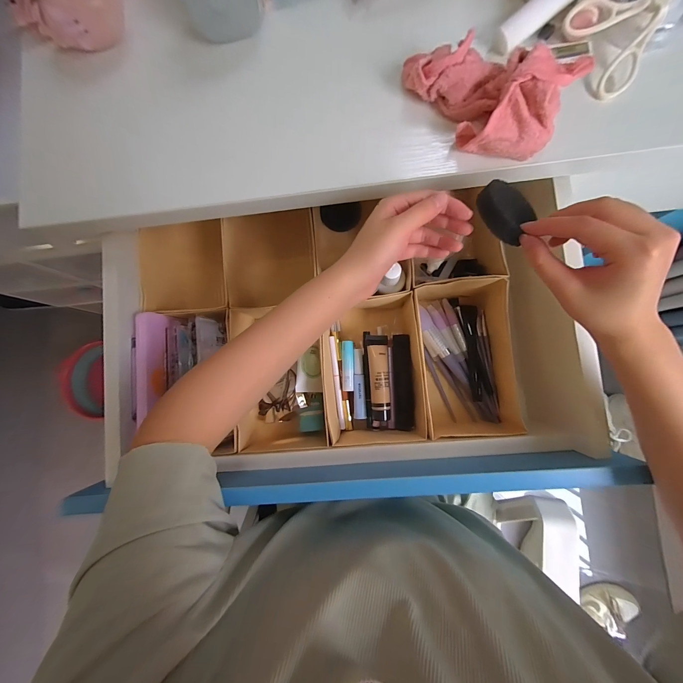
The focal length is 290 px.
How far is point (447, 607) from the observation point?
0.659 feet

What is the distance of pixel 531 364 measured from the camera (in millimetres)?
395

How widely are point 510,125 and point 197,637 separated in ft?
1.43

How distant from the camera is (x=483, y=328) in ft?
1.34

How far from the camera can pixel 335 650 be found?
0.578ft

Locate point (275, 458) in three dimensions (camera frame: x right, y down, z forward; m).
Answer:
(-0.081, 0.142, 0.356)

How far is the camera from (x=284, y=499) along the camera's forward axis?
30.4cm

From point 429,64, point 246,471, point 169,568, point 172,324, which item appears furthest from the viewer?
point 172,324

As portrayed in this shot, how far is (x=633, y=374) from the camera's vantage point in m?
0.23

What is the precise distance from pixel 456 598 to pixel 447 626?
0.86 inches

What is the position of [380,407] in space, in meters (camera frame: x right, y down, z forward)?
(0.051, 0.086, 0.381)

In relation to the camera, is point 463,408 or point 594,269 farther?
point 463,408

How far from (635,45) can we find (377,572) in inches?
19.28

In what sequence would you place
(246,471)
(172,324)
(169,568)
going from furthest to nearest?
(172,324) → (246,471) → (169,568)

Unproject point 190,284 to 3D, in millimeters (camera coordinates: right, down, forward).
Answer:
(-236, -89, 457)

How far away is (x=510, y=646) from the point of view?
179 millimetres

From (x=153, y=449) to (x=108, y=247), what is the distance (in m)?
0.26

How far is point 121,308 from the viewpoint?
1.154 ft

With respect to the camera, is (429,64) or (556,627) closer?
(556,627)

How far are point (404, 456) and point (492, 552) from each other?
117mm

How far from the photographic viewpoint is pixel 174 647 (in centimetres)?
16.4

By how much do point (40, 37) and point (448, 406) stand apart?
618 millimetres
